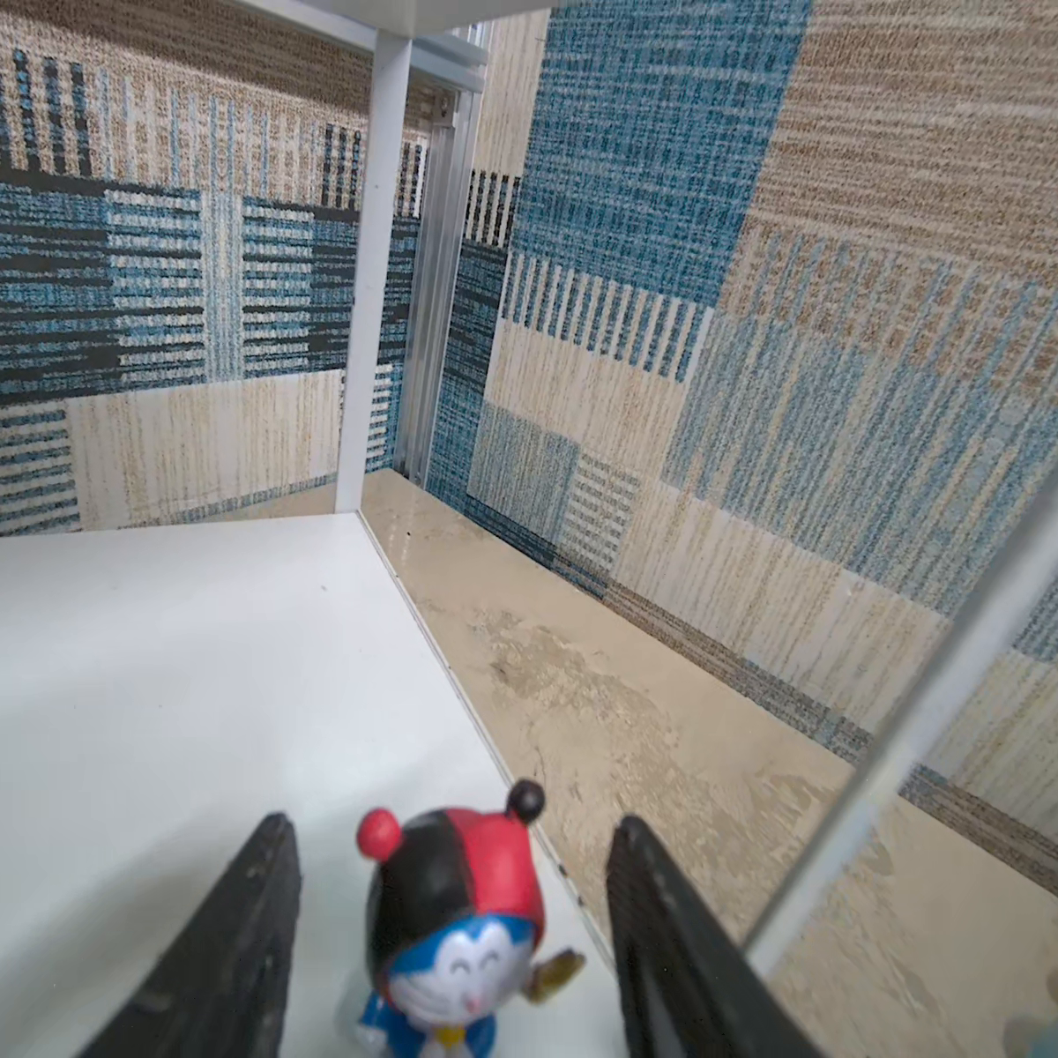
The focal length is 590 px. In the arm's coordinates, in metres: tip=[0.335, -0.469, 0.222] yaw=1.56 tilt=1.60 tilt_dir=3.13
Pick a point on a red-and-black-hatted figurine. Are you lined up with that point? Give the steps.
Red-and-black-hatted figurine: pixel (446, 915)
Spot straight below the gripper: (462, 853)
Error right in the picture ≈ -0.002 m
Error up in the picture ≈ -0.012 m
Picture right, in the arm's axes = (cos(yaw), sin(yaw)) = (cos(1.56), sin(1.56)) = (0.011, 1.000)
Picture up, in the arm's axes = (-sin(yaw), cos(yaw)) = (-1.000, 0.011)
Move = error right × picture right + error up × picture up = -0.002 × (0.011, 1.000) + (-0.012) × (-1.000, 0.011) = (0.012, -0.002) m
Goal = tip + move = (0.335, -0.469) + (0.012, -0.002) = (0.347, -0.471) m
Length of the move = √(0.012² + (-0.002)²) = 0.012 m
Lined up (within 0.02 m)? 0.012 < 0.02, so yes
